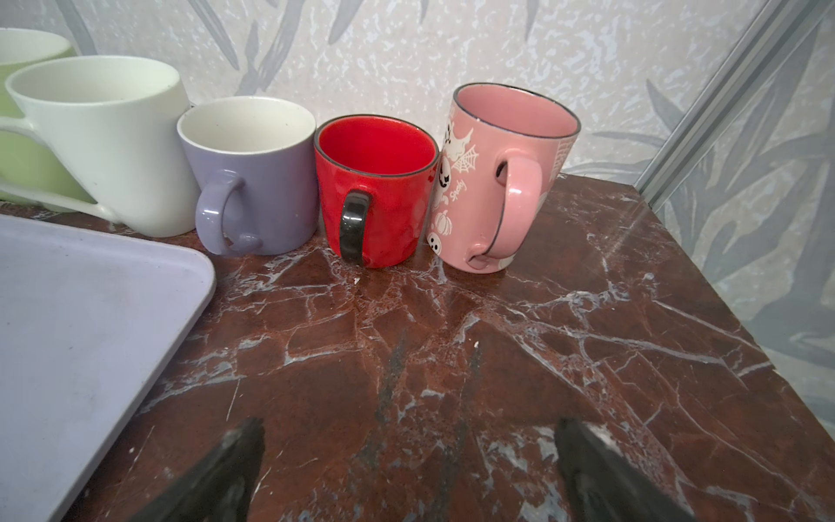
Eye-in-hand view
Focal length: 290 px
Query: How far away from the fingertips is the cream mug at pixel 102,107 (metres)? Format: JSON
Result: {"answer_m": 0.221}
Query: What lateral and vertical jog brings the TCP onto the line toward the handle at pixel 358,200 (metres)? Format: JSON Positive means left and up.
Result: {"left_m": 0.026, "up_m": 0.041}
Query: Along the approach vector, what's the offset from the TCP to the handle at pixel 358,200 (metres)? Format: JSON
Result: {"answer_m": 0.107}
